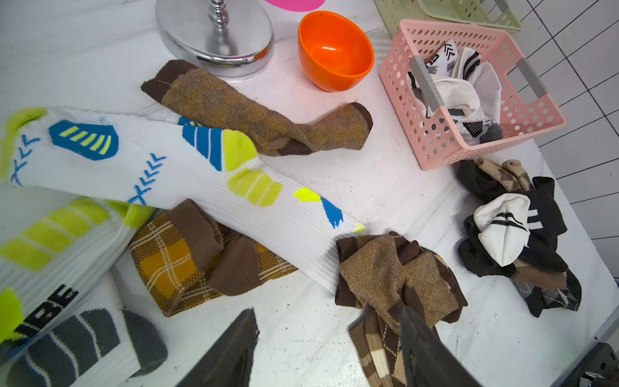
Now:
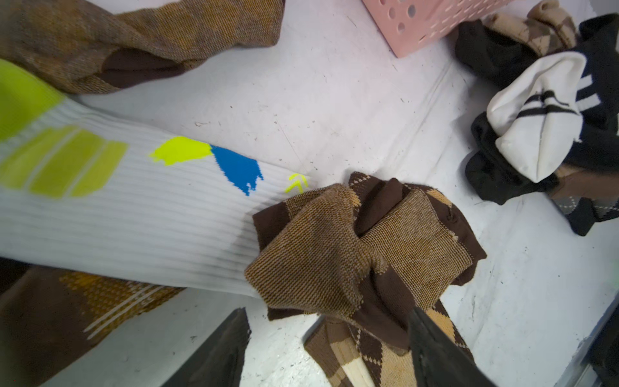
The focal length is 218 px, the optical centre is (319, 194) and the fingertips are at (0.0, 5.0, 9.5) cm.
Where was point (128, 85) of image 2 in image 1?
[283, 155]
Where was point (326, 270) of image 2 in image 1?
[379, 278]
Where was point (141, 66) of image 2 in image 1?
[296, 149]
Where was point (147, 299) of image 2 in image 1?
[284, 269]
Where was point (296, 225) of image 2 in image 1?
[367, 250]
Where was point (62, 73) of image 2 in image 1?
[267, 146]
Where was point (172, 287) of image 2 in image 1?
[294, 267]
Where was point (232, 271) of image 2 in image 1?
[320, 269]
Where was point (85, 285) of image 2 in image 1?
[261, 252]
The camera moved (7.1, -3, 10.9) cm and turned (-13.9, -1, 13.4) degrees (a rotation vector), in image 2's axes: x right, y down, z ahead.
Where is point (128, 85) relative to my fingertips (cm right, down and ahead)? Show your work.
Match in image 1: (283, 155)
Lens distortion: small
Without the rotation = (283, 155) rotated by (13.9, 1, -13.4) degrees = (269, 108)
Disparity in x = 269 - 128 = 141 px
Pixels from centre = 269 - 319 = -50 px
Depth = (focal length · move right - pixels from centre · move ahead) / disparity = (218 · 7.1 - (-50) · 10.9) / 141 = (1547.8 - (-545)) / 141 = 2092.8 / 141 = 14.8 cm
Right of the camera ≈ -13.0 cm
Down from the camera ≈ -7.0 cm
From the fingertips = (right, down, depth) - fingertips = (-13.0, -7.0, 14.8) - (0.0, 5.0, 9.5) = (-13.0, -12.0, 5.3) cm
If I closed now, would that point be between the fingertips? no
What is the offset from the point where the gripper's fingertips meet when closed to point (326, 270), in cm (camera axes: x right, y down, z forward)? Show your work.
Match in image 1: (379, 278)
Lens distortion: small
Without the rotation = (379, 278) rotated by (13.9, 1, -13.4) degrees = (391, 207)
Disparity in x = 391 - 326 = 65 px
Pixels from centre = 391 - 319 = 72 px
Depth = (focal length · move right - pixels from centre · move ahead) / disparity = (218 · 7.1 - 72 · 10.9) / 65 = (1547.8 - 784.8) / 65 = 763 / 65 = 11.7 cm
Right of the camera ≈ 0.3 cm
Down from the camera ≈ 3.9 cm
From the fingertips = (right, down, depth) - fingertips = (0.3, 3.9, 11.7) - (0.0, 5.0, 9.5) = (0.3, -1.1, 2.2) cm
If I closed now, would that point be between the fingertips? no
